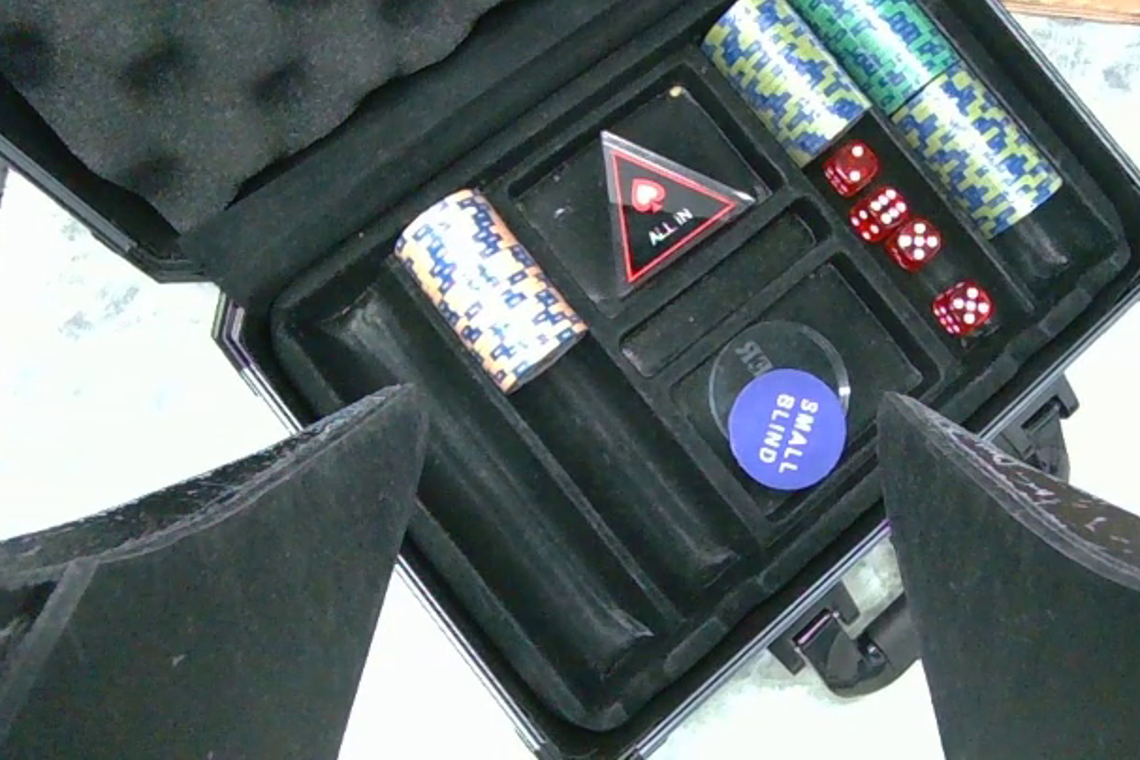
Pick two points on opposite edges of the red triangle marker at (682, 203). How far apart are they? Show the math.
True size ≈ 5.9 cm
Edge pixels: (612, 213), (752, 195)
Apparent size = √((752 - 612)² + (213 - 195)²) = 141 px
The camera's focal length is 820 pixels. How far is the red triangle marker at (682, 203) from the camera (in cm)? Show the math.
Distance from the camera = focal length × true size / apparent size = 820 × 5.9 / 141 = 34.3 cm
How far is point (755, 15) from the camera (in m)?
0.323
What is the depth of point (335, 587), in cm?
11.2
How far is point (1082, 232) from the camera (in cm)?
35.0
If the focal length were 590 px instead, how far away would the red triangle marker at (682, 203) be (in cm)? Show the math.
Distance from the camera = focal length × true size / apparent size = 590 × 5.9 / 141 = 24.7 cm
